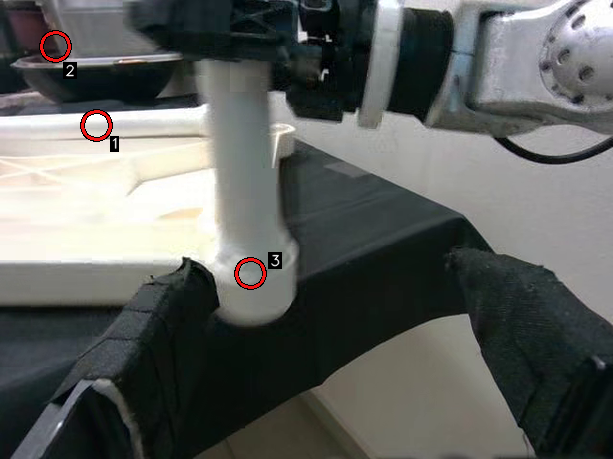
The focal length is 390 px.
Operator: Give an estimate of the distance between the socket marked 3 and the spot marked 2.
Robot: ~86.5 centimeters.
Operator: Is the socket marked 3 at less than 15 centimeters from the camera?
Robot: No.
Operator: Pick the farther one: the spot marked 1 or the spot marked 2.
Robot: The spot marked 2.
